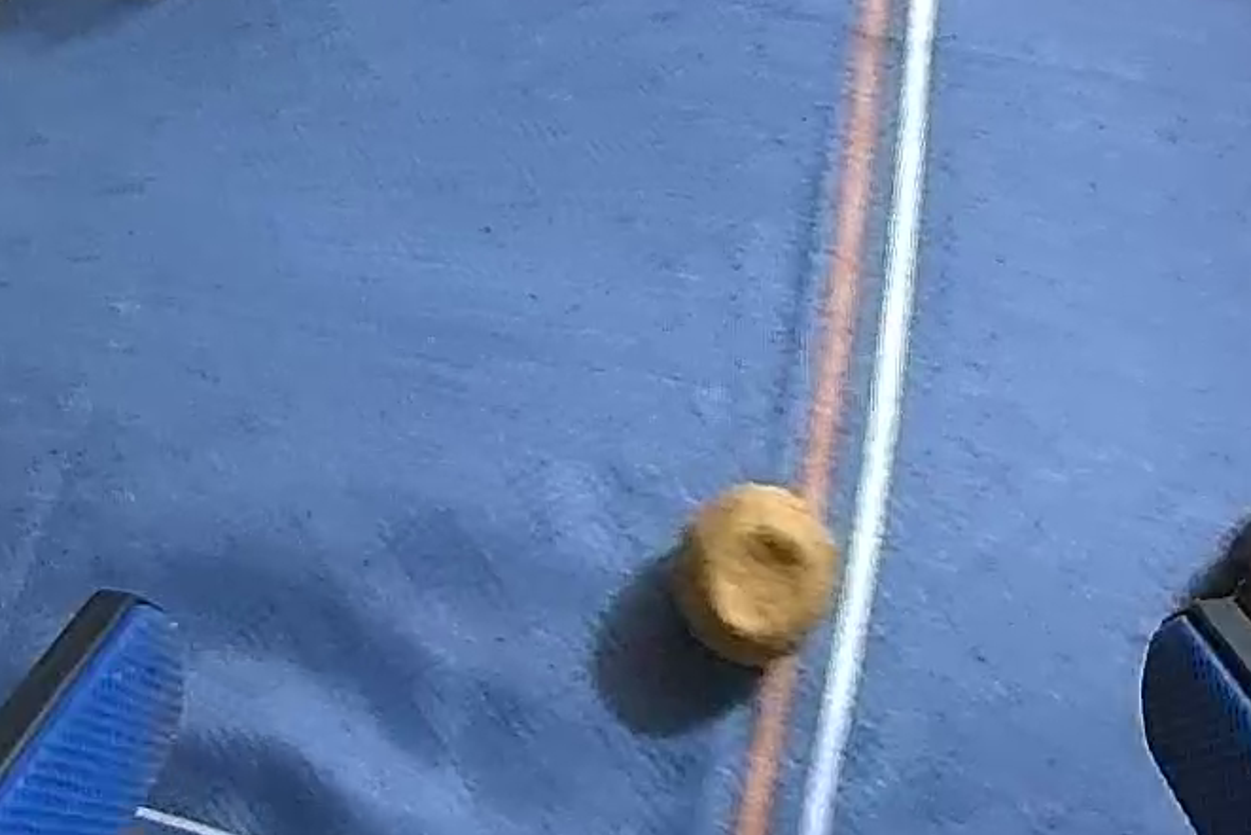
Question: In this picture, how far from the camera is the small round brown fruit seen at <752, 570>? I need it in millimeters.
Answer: 163 millimeters

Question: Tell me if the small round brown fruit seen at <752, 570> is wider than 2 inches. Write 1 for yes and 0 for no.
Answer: 0

